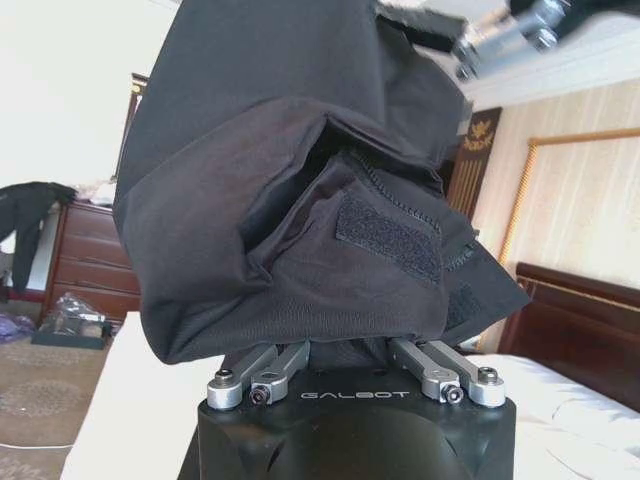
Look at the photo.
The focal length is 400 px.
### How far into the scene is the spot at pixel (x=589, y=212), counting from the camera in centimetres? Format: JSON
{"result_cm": 212}

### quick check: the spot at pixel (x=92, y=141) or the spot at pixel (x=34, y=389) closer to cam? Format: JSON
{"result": "spot at pixel (x=34, y=389)"}

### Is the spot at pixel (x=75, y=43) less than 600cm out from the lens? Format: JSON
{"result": true}

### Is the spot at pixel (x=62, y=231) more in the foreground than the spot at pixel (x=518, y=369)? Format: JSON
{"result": false}

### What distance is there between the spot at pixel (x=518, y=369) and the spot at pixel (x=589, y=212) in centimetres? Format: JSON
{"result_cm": 95}

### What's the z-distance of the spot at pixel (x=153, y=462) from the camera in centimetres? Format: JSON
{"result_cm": 75}

